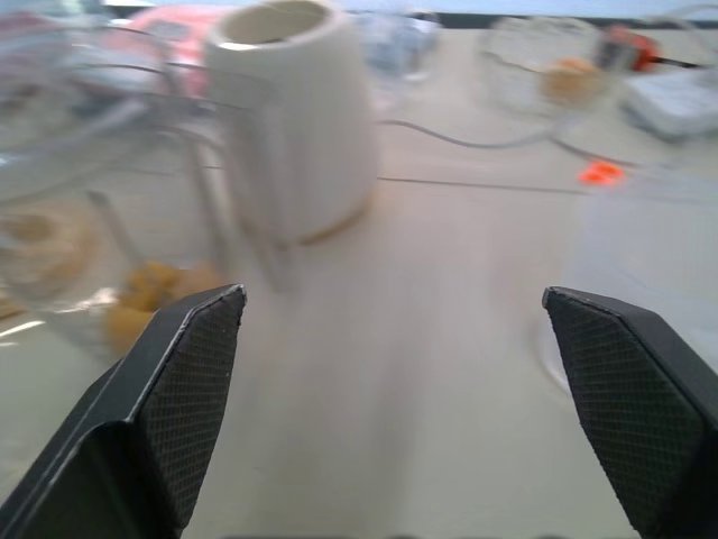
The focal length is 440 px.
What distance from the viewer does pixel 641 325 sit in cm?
7.2

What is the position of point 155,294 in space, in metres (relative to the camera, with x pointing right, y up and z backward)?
(-0.128, -0.018, -0.290)

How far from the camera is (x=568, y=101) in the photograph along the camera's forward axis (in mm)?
478

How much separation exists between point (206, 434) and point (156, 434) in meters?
0.017

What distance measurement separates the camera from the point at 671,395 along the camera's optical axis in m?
0.061

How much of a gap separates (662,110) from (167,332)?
0.503 meters

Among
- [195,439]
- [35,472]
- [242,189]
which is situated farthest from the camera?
[242,189]

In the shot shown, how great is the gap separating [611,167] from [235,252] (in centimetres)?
34.4

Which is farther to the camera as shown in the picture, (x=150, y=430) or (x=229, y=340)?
(x=229, y=340)

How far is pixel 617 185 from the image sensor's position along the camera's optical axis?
1.278 ft

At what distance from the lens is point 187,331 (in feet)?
0.231

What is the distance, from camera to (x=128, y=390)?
0.194 feet

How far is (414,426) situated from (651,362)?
210 millimetres

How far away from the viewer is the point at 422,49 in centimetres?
53.5

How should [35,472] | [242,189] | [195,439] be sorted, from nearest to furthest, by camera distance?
[35,472]
[195,439]
[242,189]

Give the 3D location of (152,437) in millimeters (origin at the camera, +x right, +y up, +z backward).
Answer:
(-26, -22, -58)

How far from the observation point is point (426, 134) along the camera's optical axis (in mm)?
457

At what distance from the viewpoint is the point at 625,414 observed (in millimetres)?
71

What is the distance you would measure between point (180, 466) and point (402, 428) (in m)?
0.211

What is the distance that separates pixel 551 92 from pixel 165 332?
1.707 ft

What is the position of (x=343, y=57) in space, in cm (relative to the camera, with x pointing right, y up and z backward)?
(-0.6, 14.1, -30.2)

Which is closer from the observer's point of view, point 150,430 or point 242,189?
point 150,430
